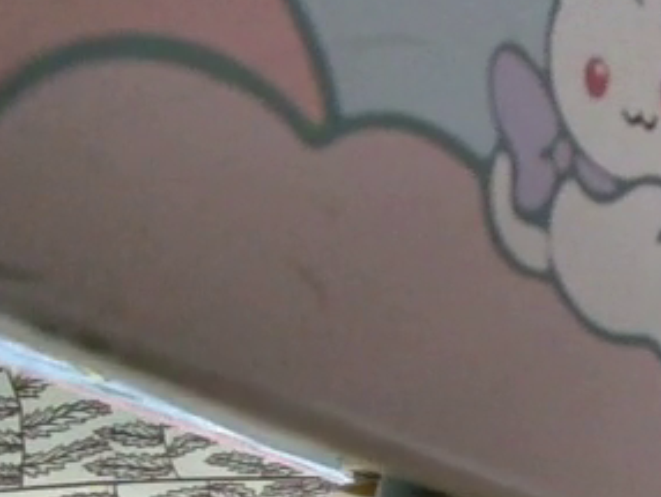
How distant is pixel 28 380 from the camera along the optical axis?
0.118 metres

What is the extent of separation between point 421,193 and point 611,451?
2.3cm

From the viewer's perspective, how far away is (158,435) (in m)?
0.127

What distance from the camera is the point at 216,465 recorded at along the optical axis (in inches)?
5.16

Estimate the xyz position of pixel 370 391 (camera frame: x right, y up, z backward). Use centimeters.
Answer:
(0.2, -0.8, -5.3)

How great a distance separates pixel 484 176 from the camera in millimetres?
56

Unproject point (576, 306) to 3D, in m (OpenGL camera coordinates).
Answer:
(0.017, -0.004, -0.059)

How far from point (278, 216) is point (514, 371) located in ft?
0.061

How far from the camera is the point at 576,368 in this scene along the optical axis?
0.059 m

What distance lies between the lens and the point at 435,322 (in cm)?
5.5

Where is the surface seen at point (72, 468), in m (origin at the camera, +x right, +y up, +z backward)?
(-0.034, -0.029, -0.121)

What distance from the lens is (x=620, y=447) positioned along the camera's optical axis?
60mm

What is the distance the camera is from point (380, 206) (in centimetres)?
5.3

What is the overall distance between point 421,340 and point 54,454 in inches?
3.16

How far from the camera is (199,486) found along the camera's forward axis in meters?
0.130
